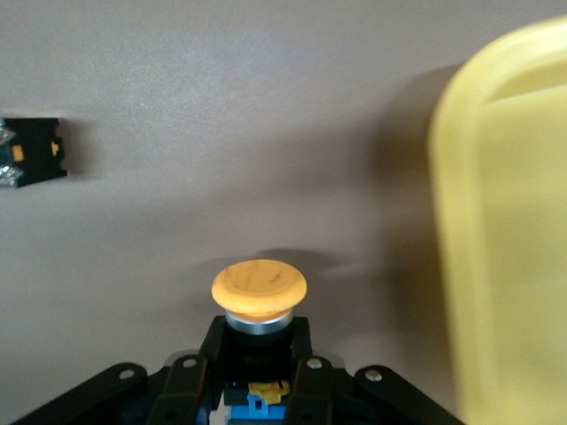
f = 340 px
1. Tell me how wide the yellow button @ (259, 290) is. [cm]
It measures about 3.8 cm.
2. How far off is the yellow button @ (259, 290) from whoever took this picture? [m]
Roughly 0.136 m from the viewpoint.
